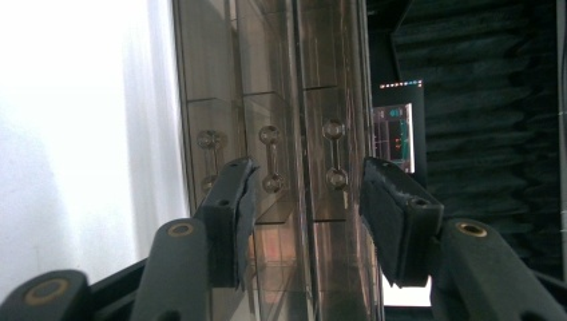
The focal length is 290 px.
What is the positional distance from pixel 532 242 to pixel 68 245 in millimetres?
2745

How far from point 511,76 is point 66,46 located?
2660 mm

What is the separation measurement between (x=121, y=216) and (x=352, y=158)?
106 millimetres

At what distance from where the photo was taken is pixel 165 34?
156 millimetres

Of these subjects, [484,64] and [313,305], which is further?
[484,64]

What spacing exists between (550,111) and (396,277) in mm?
2693

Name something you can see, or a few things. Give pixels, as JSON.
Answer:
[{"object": "smoky clear drawer box", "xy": [268, 99]}]

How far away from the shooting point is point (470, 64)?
2106mm

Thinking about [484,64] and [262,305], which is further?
[484,64]

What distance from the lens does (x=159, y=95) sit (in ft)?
0.49

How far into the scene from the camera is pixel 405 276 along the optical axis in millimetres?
74

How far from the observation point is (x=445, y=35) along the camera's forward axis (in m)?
2.12

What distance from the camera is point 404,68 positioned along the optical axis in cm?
217.0

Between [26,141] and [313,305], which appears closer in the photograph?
[26,141]

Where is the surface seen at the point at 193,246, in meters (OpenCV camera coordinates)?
(-0.018, 0.018, 0.059)

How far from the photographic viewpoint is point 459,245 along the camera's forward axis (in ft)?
0.20

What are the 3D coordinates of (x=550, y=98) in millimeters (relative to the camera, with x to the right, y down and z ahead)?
(1863, -432, 2013)

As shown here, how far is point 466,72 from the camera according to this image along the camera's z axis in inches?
83.08
